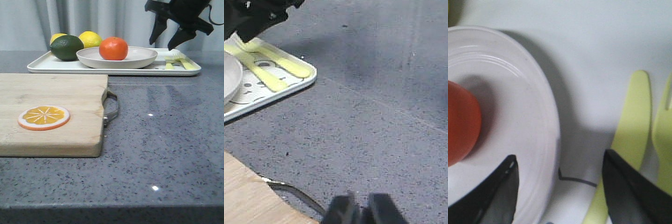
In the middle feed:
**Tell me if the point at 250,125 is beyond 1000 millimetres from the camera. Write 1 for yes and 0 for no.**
0

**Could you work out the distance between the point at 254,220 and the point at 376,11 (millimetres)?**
590 millimetres or so.

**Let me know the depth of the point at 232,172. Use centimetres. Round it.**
42 centimetres or so.

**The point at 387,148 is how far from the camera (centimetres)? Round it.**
It's about 48 centimetres away.

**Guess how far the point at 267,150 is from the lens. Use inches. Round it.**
Depth: 19 inches.

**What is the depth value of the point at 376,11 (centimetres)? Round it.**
It's 86 centimetres away.

